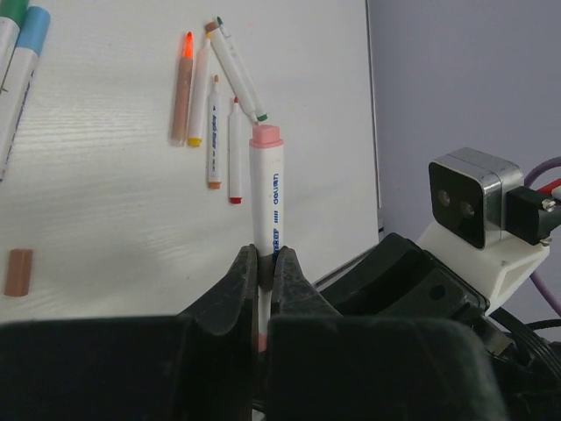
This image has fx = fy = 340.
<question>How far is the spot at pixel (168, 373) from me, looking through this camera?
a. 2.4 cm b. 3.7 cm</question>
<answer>b. 3.7 cm</answer>
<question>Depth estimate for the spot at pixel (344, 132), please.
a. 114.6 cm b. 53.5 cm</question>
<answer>b. 53.5 cm</answer>
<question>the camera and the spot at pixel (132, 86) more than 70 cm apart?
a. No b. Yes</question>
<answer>a. No</answer>
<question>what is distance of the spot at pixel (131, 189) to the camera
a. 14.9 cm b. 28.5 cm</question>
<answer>b. 28.5 cm</answer>
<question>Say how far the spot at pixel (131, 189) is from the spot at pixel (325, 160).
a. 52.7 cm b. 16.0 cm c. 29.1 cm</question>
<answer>c. 29.1 cm</answer>
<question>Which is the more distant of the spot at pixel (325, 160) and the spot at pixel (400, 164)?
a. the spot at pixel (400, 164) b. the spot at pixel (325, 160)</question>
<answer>a. the spot at pixel (400, 164)</answer>
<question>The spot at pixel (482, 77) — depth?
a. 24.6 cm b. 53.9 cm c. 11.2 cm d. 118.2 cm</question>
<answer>b. 53.9 cm</answer>
